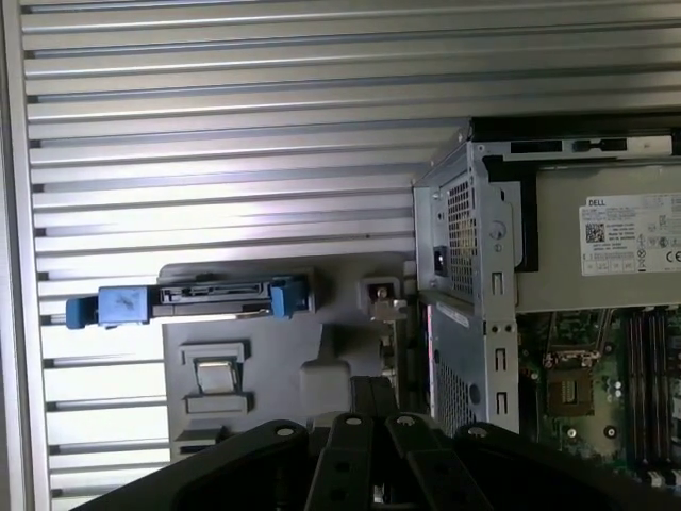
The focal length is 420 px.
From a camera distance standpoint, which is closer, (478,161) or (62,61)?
(478,161)

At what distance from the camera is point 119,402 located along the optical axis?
380 mm

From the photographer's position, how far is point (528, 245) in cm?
21.0

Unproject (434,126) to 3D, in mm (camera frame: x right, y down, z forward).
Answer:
(84, -122, 379)

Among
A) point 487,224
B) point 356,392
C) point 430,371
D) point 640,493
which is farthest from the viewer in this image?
point 430,371

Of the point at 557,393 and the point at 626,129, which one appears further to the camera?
the point at 557,393

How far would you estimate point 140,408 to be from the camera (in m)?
0.380

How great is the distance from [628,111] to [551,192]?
241 mm

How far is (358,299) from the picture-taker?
0.374m

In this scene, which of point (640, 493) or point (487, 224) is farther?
point (487, 224)

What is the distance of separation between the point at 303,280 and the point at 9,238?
277mm

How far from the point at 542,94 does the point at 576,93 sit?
0.103 ft

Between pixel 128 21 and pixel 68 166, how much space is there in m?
0.142

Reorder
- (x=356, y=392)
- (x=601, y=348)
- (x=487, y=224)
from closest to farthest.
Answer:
(x=356, y=392) < (x=487, y=224) < (x=601, y=348)

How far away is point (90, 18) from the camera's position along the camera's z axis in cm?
37.6

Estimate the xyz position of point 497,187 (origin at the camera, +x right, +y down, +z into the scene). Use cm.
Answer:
(7.8, -3.6, 20.9)

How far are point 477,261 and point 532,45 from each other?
0.278 metres

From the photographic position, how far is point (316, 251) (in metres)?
0.379

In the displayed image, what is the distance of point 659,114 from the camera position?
371 mm

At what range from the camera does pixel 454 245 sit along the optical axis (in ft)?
0.990

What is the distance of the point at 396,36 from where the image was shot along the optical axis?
0.379 meters

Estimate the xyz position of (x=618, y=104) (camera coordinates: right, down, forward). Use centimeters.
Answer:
(25.4, -14.2, 38.0)

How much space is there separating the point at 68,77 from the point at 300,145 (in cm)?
21.9
